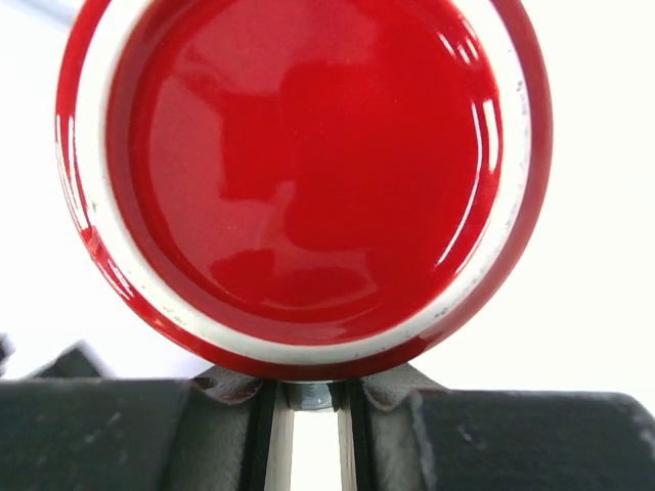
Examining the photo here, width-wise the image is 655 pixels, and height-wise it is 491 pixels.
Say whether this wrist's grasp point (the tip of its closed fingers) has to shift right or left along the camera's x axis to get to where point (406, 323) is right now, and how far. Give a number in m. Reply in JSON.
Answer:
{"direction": "right", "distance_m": 0.020}

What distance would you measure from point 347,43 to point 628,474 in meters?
0.080

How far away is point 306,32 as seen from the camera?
8.1 cm

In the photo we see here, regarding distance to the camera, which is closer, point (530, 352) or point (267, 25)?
point (267, 25)

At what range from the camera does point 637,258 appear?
31.1cm

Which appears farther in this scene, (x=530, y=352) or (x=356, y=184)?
(x=530, y=352)

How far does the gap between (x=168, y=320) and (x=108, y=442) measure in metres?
0.050

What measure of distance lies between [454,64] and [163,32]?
0.058m

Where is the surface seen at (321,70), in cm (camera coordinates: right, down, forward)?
(-0.1, -3.7, 8.2)

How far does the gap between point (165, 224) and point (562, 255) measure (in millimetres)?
365

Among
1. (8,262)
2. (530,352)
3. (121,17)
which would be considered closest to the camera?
(121,17)

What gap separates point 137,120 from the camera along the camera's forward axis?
8.1 cm

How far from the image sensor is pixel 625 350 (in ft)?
0.984

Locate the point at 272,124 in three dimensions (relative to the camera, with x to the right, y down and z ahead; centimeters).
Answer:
(-1.1, -2.6, 8.4)

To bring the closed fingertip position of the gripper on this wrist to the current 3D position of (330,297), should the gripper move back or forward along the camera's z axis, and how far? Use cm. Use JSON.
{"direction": "back", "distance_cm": 6.4}

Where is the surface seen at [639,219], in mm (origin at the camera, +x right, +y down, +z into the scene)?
(250, -24, 317)

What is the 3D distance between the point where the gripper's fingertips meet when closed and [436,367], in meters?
0.319

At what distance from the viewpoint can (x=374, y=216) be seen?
0.085 meters

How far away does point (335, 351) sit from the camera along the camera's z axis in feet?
0.261

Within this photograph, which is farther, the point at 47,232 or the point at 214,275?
the point at 47,232

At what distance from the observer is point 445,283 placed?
0.082 metres

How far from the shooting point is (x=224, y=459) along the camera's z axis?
0.047m

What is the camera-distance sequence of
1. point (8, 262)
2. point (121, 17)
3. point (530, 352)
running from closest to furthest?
point (121, 17), point (530, 352), point (8, 262)

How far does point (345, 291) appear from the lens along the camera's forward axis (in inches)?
3.35

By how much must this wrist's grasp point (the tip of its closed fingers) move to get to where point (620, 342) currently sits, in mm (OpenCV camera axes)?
(228, 51, 155)

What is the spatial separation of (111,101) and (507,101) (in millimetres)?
77
